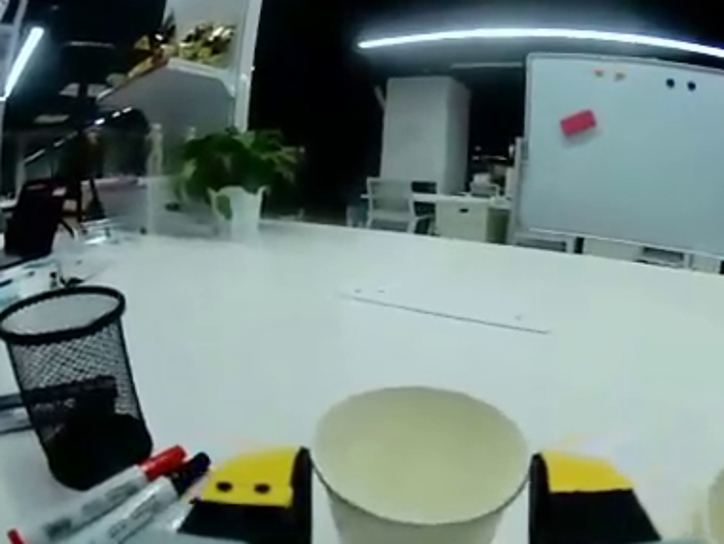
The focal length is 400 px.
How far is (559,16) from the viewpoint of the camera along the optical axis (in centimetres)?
281.6

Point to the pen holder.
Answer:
(80,375)

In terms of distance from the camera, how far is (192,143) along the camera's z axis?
1.002 meters

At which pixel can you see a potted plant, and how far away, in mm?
(242,166), 995 mm

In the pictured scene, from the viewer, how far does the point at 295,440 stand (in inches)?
9.70

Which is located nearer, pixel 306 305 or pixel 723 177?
pixel 306 305

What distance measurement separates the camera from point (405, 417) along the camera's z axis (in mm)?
126

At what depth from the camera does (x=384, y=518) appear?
8.6 cm

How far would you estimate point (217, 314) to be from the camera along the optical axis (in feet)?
1.573

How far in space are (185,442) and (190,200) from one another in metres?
1.016

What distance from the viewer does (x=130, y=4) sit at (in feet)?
9.213

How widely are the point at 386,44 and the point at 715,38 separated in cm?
359.0

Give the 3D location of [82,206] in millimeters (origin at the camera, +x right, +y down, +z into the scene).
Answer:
(-951, -206, 1094)

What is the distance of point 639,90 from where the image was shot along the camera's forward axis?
2.964 ft

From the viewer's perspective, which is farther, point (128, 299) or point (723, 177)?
point (723, 177)

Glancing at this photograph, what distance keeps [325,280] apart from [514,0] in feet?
11.258

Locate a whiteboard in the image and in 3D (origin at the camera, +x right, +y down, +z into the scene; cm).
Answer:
(656, 162), at (86.0, -32.7, 91.9)

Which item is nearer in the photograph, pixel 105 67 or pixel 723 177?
pixel 723 177

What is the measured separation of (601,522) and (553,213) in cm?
123.3

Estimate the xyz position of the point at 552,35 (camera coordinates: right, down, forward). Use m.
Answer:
(1.786, -2.354, 3.116)

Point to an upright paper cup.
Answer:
[424, 499]
